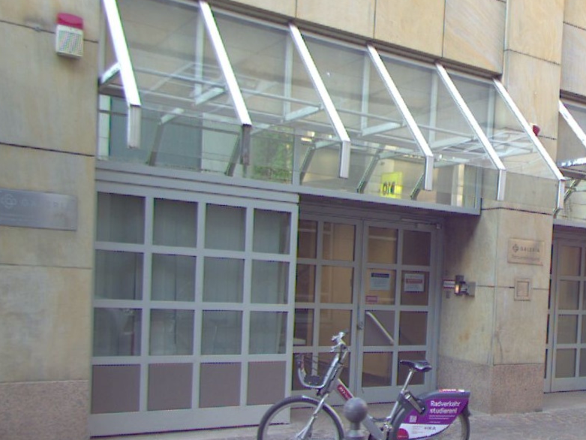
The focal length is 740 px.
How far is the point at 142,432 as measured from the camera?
7022mm

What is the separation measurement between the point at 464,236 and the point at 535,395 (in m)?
2.12

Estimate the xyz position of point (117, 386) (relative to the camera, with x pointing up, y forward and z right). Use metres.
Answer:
(-1.46, 7.03, -1.55)

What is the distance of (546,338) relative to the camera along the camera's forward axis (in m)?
10.3

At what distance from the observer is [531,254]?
8643 millimetres

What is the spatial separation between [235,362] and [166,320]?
2.49 ft

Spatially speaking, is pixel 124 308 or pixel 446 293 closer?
pixel 124 308

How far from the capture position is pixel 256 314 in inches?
306

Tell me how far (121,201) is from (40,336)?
4.67ft

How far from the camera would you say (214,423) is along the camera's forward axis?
24.0ft

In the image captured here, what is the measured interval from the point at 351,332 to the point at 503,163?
2651 millimetres

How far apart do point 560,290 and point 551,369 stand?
1.27 meters

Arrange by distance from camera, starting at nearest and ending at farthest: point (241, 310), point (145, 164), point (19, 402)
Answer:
point (19, 402) → point (241, 310) → point (145, 164)

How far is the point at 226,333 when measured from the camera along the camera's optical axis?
7.65m

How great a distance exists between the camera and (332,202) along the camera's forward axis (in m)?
8.85

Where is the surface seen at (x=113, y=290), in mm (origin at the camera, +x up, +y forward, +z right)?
(-639, 7227, -1597)

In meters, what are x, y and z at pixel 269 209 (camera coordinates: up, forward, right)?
(0.09, 7.90, -0.21)

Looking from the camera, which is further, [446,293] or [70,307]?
[446,293]

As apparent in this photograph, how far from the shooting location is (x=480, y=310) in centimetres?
852

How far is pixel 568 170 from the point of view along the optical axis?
9.52m

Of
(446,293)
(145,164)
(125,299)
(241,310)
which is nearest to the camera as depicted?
(125,299)

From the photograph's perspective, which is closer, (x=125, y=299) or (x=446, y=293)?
(x=125, y=299)

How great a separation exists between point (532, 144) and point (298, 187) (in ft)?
8.53
